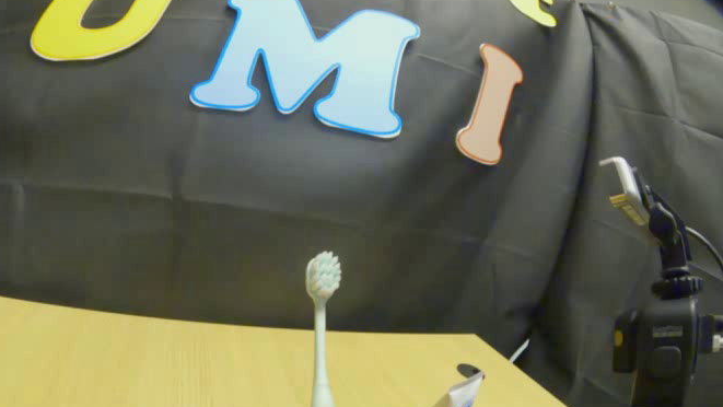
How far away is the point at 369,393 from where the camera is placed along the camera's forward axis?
0.411 meters

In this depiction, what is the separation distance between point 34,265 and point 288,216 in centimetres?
53.3

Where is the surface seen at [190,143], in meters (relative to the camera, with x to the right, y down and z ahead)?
(-0.297, -0.135, 0.563)

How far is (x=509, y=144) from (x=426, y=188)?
286 mm

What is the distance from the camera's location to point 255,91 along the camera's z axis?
23.76 inches

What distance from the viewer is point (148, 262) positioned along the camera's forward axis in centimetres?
54.1

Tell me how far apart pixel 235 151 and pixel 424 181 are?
388mm

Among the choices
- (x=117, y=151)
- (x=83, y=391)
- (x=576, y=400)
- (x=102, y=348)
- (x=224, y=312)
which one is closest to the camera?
(x=83, y=391)

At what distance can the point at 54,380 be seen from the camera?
0.716ft

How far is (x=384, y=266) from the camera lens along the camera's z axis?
0.719m

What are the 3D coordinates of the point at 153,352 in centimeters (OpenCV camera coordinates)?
(-27.2, 21.0, 35.3)

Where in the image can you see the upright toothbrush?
(322, 360)

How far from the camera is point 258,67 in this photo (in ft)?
1.977

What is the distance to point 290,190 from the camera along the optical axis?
0.635m

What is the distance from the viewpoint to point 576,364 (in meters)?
0.749

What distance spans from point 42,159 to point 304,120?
0.519 m

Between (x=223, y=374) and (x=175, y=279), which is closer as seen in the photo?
(x=223, y=374)

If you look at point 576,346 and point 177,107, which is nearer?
point 177,107
